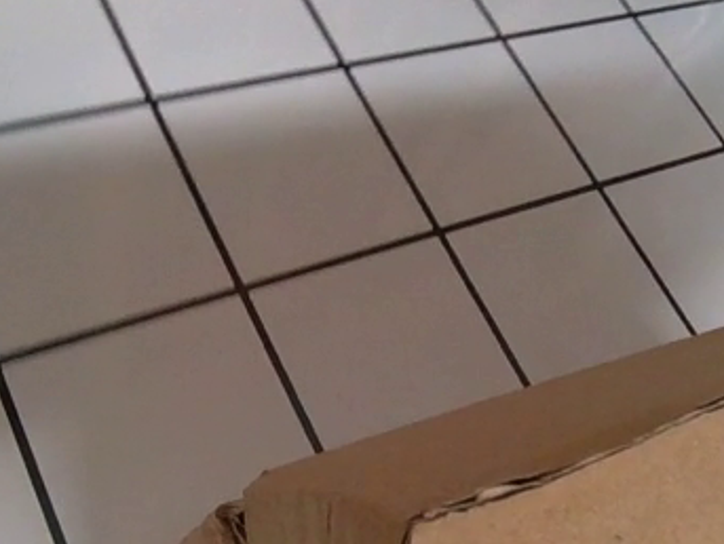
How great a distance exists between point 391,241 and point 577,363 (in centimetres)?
9.9

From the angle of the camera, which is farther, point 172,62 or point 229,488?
point 172,62

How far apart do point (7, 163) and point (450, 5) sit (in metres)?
0.253

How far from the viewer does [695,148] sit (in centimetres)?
47.4

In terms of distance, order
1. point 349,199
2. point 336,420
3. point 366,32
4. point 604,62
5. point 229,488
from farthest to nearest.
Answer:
point 604,62 → point 366,32 → point 349,199 → point 336,420 → point 229,488

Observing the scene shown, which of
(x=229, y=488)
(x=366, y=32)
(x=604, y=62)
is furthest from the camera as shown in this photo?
(x=604, y=62)

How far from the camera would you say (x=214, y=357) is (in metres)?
0.322

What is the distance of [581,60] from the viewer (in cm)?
48.3

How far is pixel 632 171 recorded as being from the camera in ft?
1.472

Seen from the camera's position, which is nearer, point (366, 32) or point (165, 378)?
point (165, 378)

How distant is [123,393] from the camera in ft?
0.995

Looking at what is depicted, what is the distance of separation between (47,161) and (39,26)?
0.242ft

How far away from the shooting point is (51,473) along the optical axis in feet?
0.920

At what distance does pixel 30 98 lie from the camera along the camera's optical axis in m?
0.358

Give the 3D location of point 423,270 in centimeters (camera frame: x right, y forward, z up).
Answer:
(2.7, 37.5, 0.0)

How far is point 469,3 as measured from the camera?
47.7cm

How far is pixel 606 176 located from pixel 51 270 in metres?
0.278

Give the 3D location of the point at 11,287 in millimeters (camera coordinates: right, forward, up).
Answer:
(-132, 311, -6)

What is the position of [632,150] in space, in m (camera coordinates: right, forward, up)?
(0.143, 0.457, 0.063)

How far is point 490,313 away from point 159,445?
0.158 meters

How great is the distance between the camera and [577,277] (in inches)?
15.75

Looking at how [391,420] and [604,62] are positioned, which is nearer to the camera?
[391,420]

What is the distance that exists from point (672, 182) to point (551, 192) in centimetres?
7.7
